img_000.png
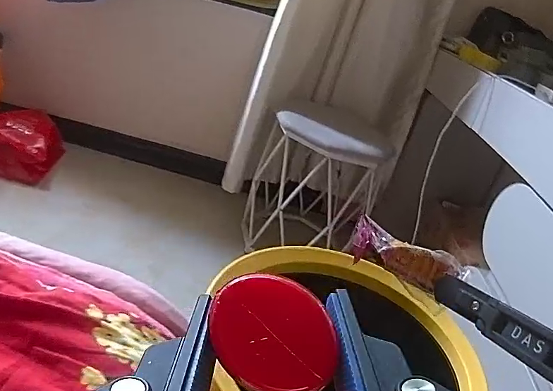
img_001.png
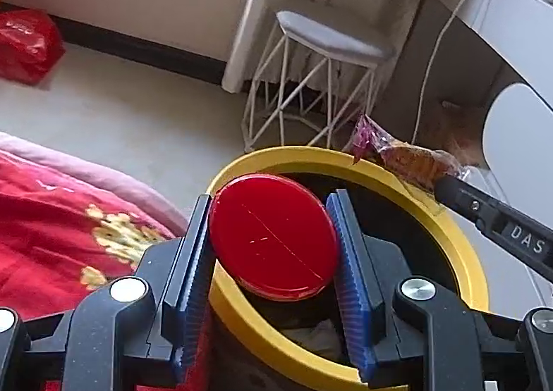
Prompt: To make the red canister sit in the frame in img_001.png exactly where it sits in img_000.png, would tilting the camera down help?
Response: no

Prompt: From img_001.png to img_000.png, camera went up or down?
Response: up

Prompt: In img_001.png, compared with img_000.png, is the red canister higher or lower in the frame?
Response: higher

